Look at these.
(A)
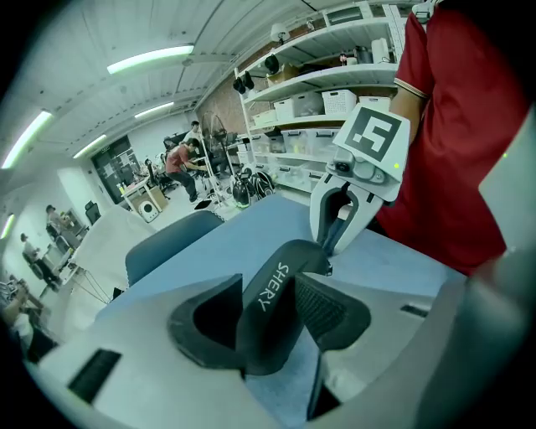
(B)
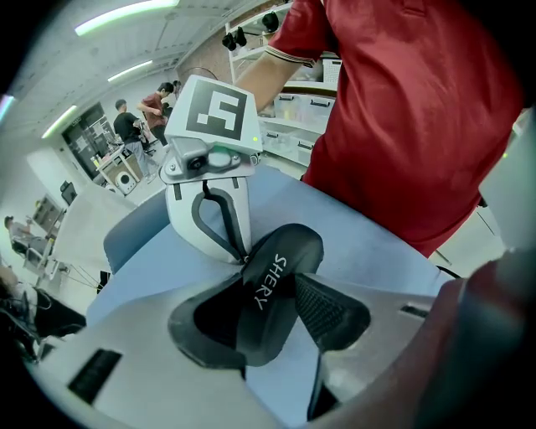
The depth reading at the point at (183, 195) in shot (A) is 290.5 cm.
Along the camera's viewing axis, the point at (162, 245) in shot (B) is 19.5 cm out.
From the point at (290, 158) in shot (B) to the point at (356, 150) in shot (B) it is 161.6 cm.
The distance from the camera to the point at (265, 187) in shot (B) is 27.5 cm.
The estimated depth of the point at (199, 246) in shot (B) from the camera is 12.1 cm.
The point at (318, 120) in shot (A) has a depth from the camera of 109.4 cm.
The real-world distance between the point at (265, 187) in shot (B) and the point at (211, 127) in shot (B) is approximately 18.3 cm.
